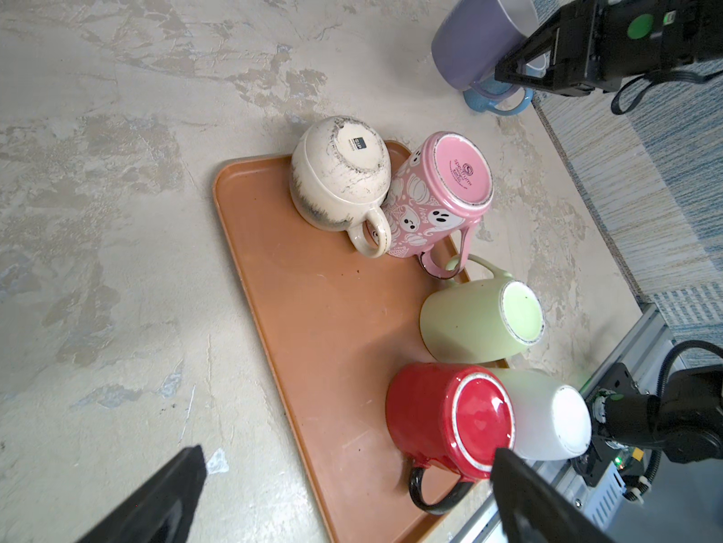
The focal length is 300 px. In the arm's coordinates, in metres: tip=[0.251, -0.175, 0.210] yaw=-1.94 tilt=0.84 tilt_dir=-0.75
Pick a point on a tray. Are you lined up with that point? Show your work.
Tray: at (336, 304)
Spot straight below the gripper: (258, 388)
Error right in the image ≈ 0.074 m
Error up in the image ≈ 0.076 m
Image right, in the arm's axes = (cos(yaw), sin(yaw)) = (cos(-1.94), sin(-1.94)) = (-0.361, -0.933)
Image up, in the arm's axes = (-sin(yaw), cos(yaw)) = (0.933, -0.361)
Move = error right * image right + error up * image up = 0.074 * (-0.361, -0.933) + 0.076 * (0.933, -0.361) = (0.044, -0.096) m
Target = tip + move = (0.251, -0.175) + (0.044, -0.096) = (0.295, -0.271) m
Length of the move = sqrt(0.044^2 + (-0.096)^2) = 0.106 m
Lined up (within 0.02 m)? 0.106 >= 0.02, so no
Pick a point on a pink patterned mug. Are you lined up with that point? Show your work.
Pink patterned mug: at (438, 198)
Spot straight below the gripper: (258, 388)
Error right in the image ≈ 0.130 m
Error up in the image ≈ 0.150 m
Image right, in the arm's axes = (cos(yaw), sin(yaw)) = (cos(-1.94), sin(-1.94)) = (-0.361, -0.933)
Image up, in the arm's axes = (-sin(yaw), cos(yaw)) = (0.933, -0.361)
Move = error right * image right + error up * image up = 0.130 * (-0.361, -0.933) + 0.150 * (0.933, -0.361) = (0.093, -0.175) m
Target = tip + move = (0.251, -0.175) + (0.093, -0.175) = (0.344, -0.350) m
Length of the move = sqrt(0.093^2 + (-0.175)^2) = 0.198 m
Lined up (within 0.02 m)? 0.198 >= 0.02, so no
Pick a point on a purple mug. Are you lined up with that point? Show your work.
Purple mug: at (484, 29)
Spot straight below the gripper: (258, 388)
Error right in the image ≈ 0.185 m
Error up in the image ≈ 0.329 m
Image right, in the arm's axes = (cos(yaw), sin(yaw)) = (cos(-1.94), sin(-1.94)) = (-0.361, -0.933)
Image up, in the arm's axes = (-sin(yaw), cos(yaw)) = (0.933, -0.361)
Move = error right * image right + error up * image up = 0.185 * (-0.361, -0.933) + 0.329 * (0.933, -0.361) = (0.240, -0.291) m
Target = tip + move = (0.251, -0.175) + (0.240, -0.291) = (0.491, -0.466) m
Length of the move = sqrt(0.240^2 + (-0.291)^2) = 0.377 m
Lined up (within 0.02 m)? 0.377 >= 0.02, so no
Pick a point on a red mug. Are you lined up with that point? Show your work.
Red mug: at (451, 419)
Spot straight below the gripper: (258, 388)
Error right in the image ≈ 0.138 m
Error up in the image ≈ -0.021 m
Image right, in the arm's axes = (cos(yaw), sin(yaw)) = (cos(-1.94), sin(-1.94)) = (-0.361, -0.933)
Image up, in the arm's axes = (-sin(yaw), cos(yaw)) = (0.933, -0.361)
Move = error right * image right + error up * image up = 0.138 * (-0.361, -0.933) + (-0.021) * (0.933, -0.361) = (-0.069, -0.121) m
Target = tip + move = (0.251, -0.175) + (-0.069, -0.121) = (0.182, -0.296) m
Length of the move = sqrt((-0.069)^2 + (-0.121)^2) = 0.139 m
Lined up (within 0.02 m)? 0.139 >= 0.02, so no
